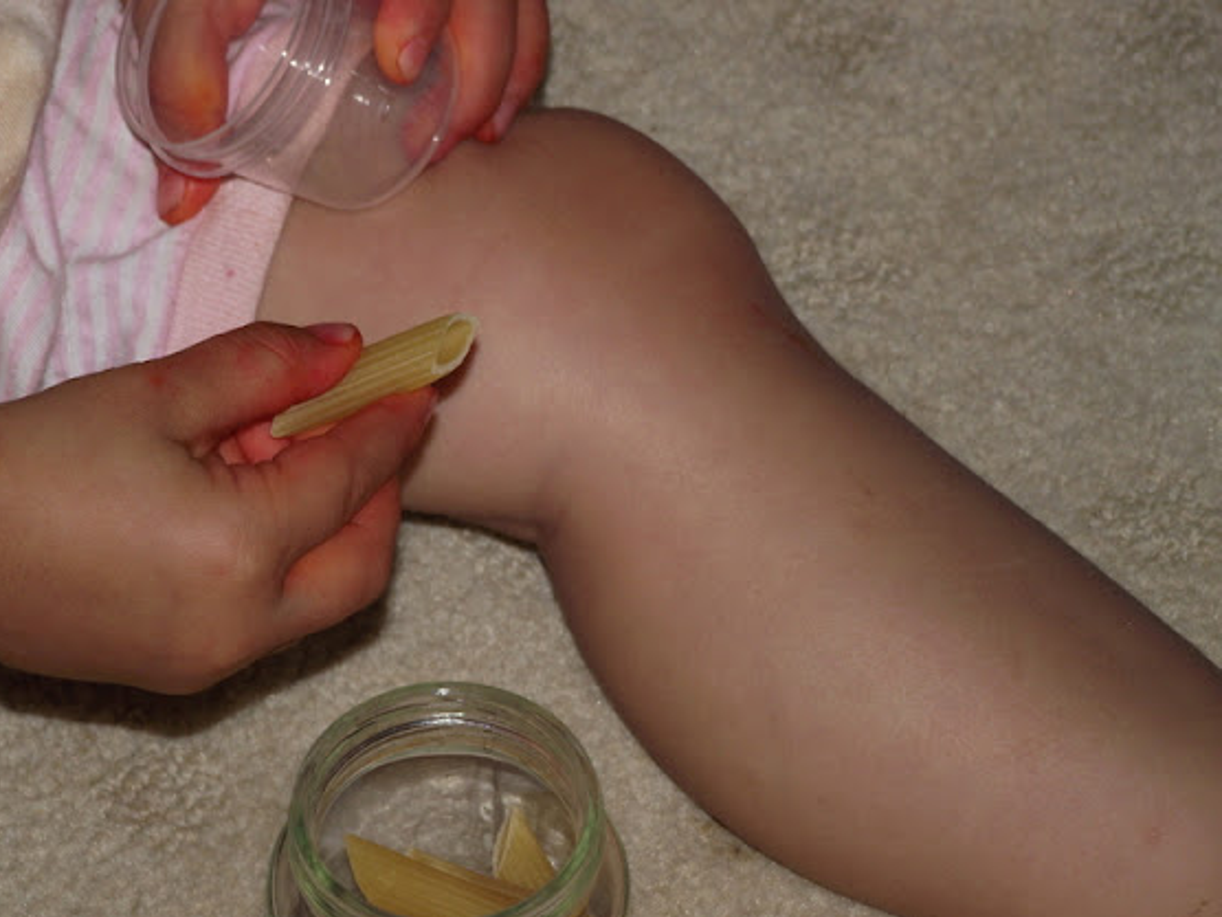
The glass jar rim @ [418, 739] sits 57.8 cm from the camera.
